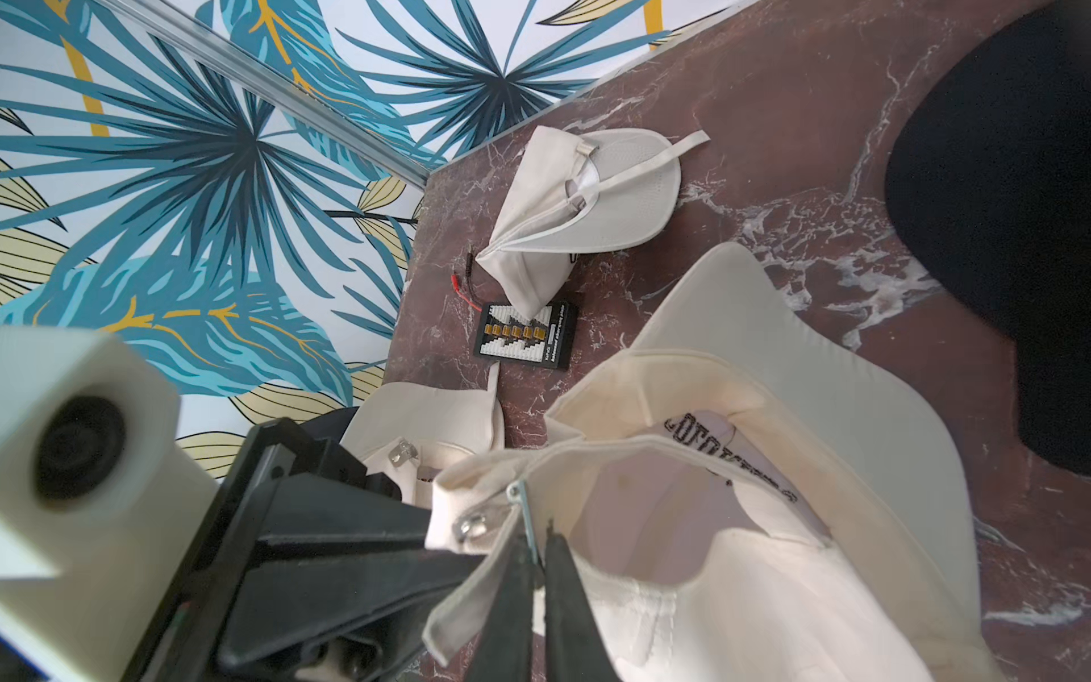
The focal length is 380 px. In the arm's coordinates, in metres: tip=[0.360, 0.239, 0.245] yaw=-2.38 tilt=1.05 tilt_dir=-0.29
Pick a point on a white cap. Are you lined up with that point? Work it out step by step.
White cap: pixel (590, 189)
Where the gripper would land if lowered vertically: (538, 554)
Error right in the picture ≈ -0.091 m, after correcting for the viewing angle (in raw pixels, the point is right of the landing spot)
Error up in the picture ≈ 0.283 m
Picture right, in the arm's axes = (cos(yaw), sin(yaw)) = (cos(-2.38), sin(-2.38)) = (-0.724, -0.690)
Picture up, in the arm's axes = (-sin(yaw), cos(yaw)) = (0.690, -0.724)
Move = error right × picture right + error up × picture up = -0.091 × (-0.724, -0.690) + 0.283 × (0.690, -0.724) = (0.261, -0.142) m
New position = tip + move = (0.360, 0.239) + (0.261, -0.142) = (0.621, 0.097) m
Distance to move = √(0.261² + (-0.142)²) = 0.297 m
Lined up (within 0.02 m)? 0.297 ≥ 0.02, so no
